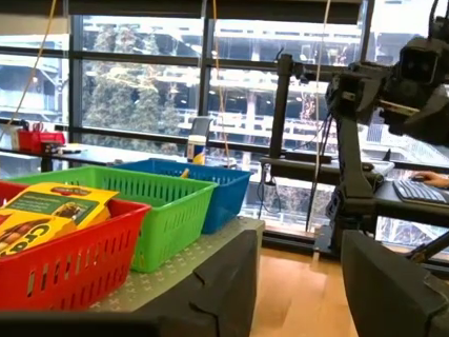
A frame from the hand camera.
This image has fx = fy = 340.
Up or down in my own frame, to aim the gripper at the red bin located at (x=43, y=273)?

Down.

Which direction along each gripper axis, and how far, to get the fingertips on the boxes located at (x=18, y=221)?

158 mm to the left, 33 mm down, 84 mm forward.

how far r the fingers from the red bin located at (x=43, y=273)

131 mm.

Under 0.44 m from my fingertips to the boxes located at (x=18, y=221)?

Yes.

